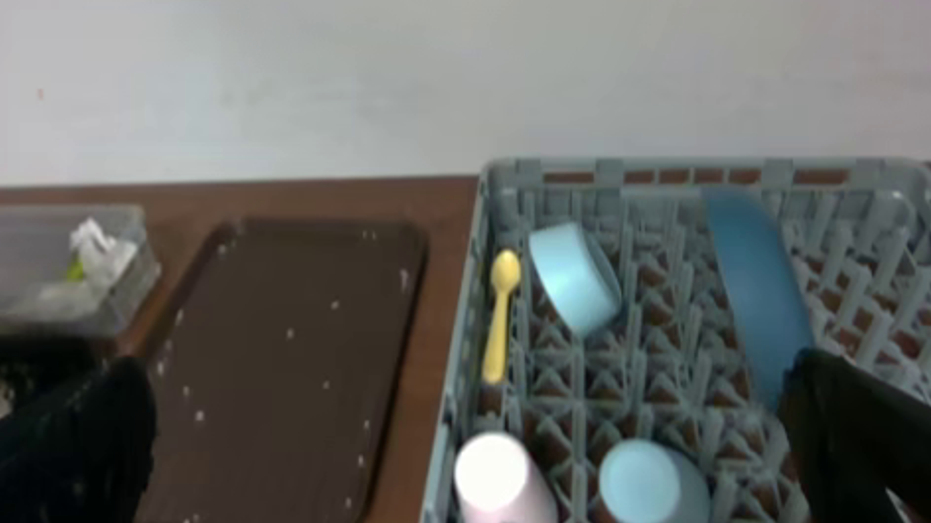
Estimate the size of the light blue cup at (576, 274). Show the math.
True size ≈ 10.5 cm
Edge pixels: (553, 228), (602, 327)
Size in the image = √((602 − 553)² + (327 − 228)²) = 110 px
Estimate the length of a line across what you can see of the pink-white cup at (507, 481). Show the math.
True size ≈ 6.7 cm
Edge pixels: (454, 481), (543, 481)
Size in the image = 543 − 454 = 89 px
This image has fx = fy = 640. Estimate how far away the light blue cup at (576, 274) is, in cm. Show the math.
Distance = focal length × true size ÷ size in the image = 640 × 10.5 ÷ 110 = 61.1 cm
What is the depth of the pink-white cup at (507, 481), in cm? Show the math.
Distance = focal length × true size ÷ size in the image = 640 × 6.7 ÷ 89 = 48.2 cm
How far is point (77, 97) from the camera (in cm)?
90.9
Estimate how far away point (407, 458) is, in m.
0.59
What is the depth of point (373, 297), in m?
0.76
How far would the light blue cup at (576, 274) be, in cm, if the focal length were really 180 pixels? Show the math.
Distance = focal length × true size ÷ size in the image = 180 × 10.5 ÷ 110 = 17.2 cm
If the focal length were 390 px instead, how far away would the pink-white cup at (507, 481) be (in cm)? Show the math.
Distance = focal length × true size ÷ size in the image = 390 × 6.7 ÷ 89 = 29.4 cm
